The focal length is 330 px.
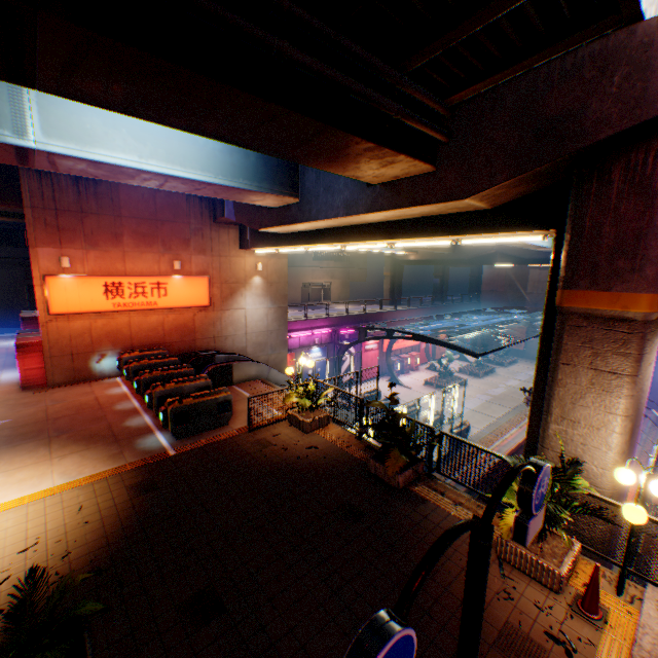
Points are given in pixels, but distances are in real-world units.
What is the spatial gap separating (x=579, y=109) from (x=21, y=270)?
137ft

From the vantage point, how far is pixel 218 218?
673 inches

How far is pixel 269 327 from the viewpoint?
818 inches

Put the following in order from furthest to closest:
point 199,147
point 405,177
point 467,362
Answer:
point 467,362
point 199,147
point 405,177

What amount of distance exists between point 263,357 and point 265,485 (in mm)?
13205

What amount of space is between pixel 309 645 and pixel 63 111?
11311mm

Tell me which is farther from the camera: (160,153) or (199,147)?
(199,147)

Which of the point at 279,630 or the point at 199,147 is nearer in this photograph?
the point at 279,630

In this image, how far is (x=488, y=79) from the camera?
6527mm

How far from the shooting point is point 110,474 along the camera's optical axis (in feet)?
27.1

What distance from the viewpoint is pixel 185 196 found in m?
16.4

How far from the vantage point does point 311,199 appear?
1137 centimetres

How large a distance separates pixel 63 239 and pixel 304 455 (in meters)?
13.3

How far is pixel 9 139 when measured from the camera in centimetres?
693

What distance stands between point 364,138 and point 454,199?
2649 millimetres

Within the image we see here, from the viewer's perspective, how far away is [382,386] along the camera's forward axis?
3316cm

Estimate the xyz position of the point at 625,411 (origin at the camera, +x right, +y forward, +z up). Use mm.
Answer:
(5628, 6242, -1570)

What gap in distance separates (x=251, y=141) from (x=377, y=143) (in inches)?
98.1

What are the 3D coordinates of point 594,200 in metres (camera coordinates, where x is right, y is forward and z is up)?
(4.94, 6.12, 2.38)

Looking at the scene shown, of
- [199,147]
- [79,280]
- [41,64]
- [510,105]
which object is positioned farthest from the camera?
[79,280]

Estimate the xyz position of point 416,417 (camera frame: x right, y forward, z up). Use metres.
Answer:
(4.67, 17.47, -4.72)

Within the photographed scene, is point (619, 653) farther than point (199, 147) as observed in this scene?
No

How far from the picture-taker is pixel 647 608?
5.20 m
